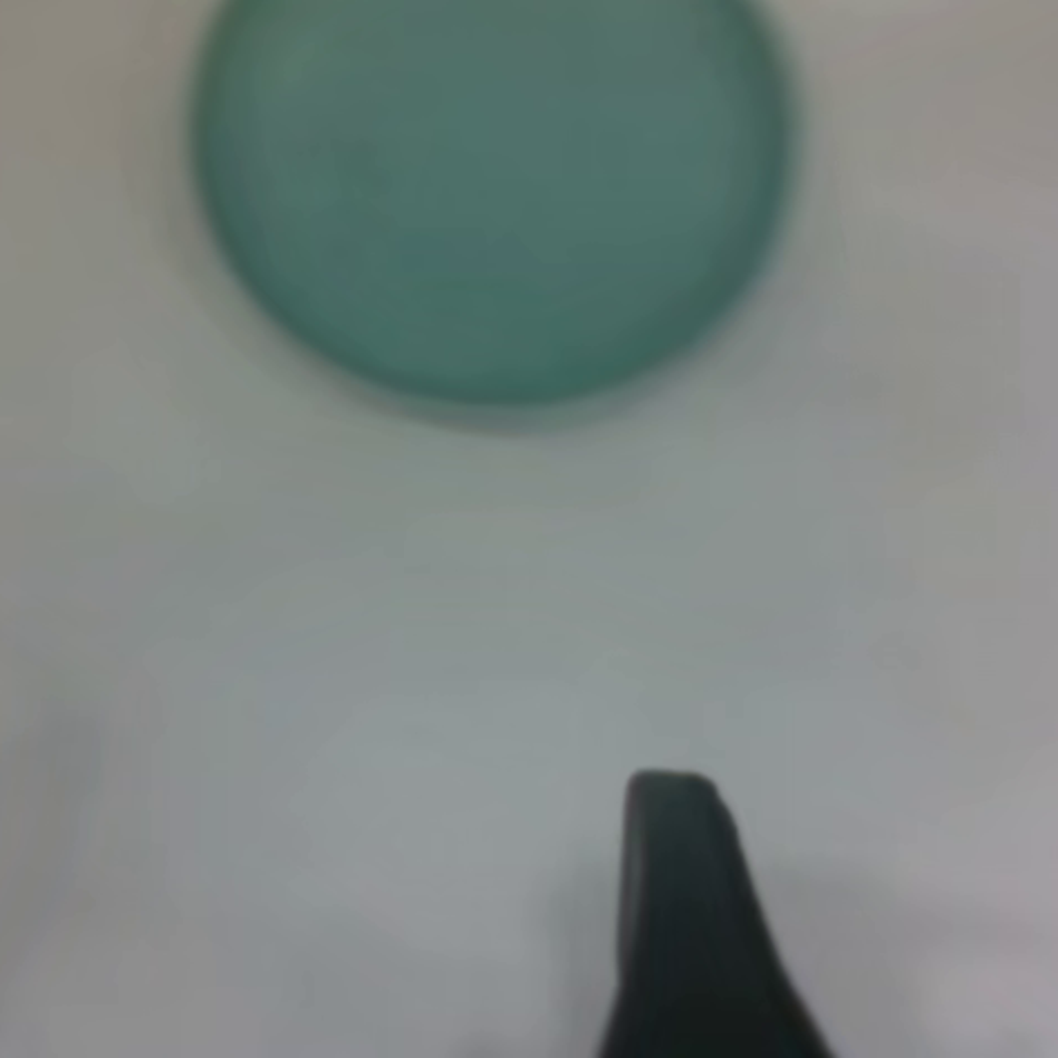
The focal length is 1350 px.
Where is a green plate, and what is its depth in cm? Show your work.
Location: (494, 188)
Opposite edges: (202, 196), (784, 196)
Span in the image = 784 - 202 = 582 px
Physical span ≈ 19.8 cm
Depth = focal length × physical span / span in the image = 1350 × 19.8 / 582 = 45.9 cm
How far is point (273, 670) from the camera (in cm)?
43.4
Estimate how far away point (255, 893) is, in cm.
41.6
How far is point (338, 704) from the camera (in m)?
0.430
